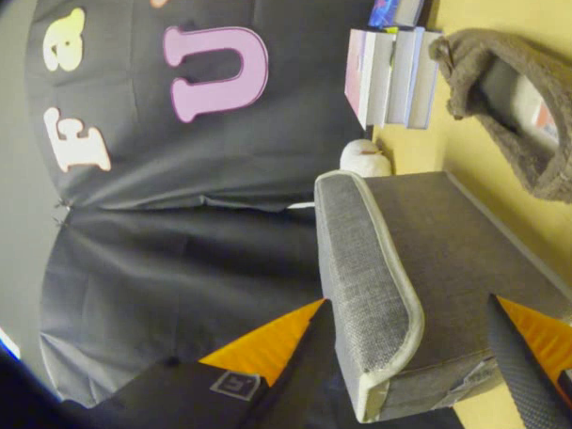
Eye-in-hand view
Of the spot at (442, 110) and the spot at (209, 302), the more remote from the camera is the spot at (209, 302).
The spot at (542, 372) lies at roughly 5.8 cm from the camera.
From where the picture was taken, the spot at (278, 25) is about 68.6 cm away.
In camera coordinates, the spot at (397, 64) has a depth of 36.1 cm.
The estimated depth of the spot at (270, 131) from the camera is 92.2 cm.
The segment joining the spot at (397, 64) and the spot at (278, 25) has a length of 50.0 cm.
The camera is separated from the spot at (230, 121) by 90.8 cm.
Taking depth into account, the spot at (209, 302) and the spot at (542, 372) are 80.4 cm apart.
